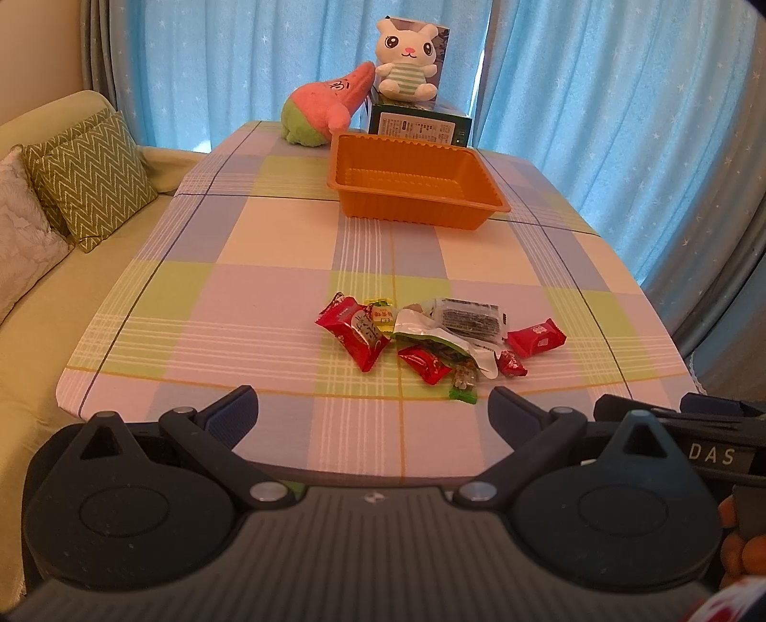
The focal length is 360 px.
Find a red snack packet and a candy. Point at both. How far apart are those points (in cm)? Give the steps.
Red snack packet: pixel (349, 320), depth ≈ 32.4 cm
Candy: pixel (432, 370), depth ≈ 32.7 cm
Difference in the image plane ≈ 8.9 cm
Depth difference = 32.7 - 32.4 = 0.3 cm
Total distance = √(difference in the image plane² + depth difference²) = √(8.9² + 0.3²) = 8.9 cm
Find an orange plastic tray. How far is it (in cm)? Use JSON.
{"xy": [387, 178], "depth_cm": 61.9}
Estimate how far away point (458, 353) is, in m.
0.338
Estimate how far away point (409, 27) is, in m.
0.575
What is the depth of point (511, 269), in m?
0.487
